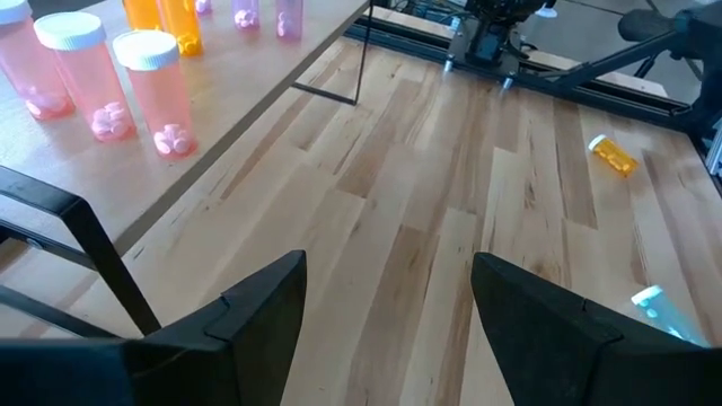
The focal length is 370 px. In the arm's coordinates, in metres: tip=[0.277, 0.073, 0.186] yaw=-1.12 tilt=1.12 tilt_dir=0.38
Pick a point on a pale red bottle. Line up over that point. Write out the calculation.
Pale red bottle: pixel (28, 69)
Going straight down, the gripper lands: below the picture
Gap right in the picture ≈ -0.186 m
Gap up in the picture ≈ 0.123 m
Picture right, in the arm's axes = (cos(yaw), sin(yaw)) = (cos(-1.12), sin(-1.12)) = (0.436, -0.900)
Picture up, in the arm's axes = (-sin(yaw), cos(yaw)) = (0.900, 0.436)
Move = gap right × picture right + gap up × picture up = -0.186 × (0.436, -0.900) + 0.123 × (0.900, 0.436) = (0.030, 0.221) m
Target = tip + move = (0.277, 0.073) + (0.030, 0.221) = (0.307, 0.294) m
Distance to move = √(0.030² + 0.221²) = 0.223 m
Lined up before moving (within 0.02 m)? 0.223 ≥ 0.02, so no
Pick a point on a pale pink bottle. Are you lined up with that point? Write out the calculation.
Pale pink bottle: pixel (71, 33)
Going straight down, the gripper lands: below the picture
Gap right in the picture ≈ -0.145 m
Gap up in the picture ≈ 0.108 m
Picture right, in the arm's axes = (cos(yaw), sin(yaw)) = (cos(-1.12), sin(-1.12)) = (0.436, -0.900)
Picture up, in the arm's axes = (-sin(yaw), cos(yaw)) = (0.900, 0.436)
Move = gap right × picture right + gap up × picture up = -0.145 × (0.436, -0.900) + 0.108 × (0.900, 0.436) = (0.034, 0.178) m
Target = tip + move = (0.277, 0.073) + (0.034, 0.178) = (0.311, 0.251) m
Distance to move = √(0.034² + 0.178²) = 0.181 m
Lined up (within 0.02 m)? 0.181 ≥ 0.02, so no
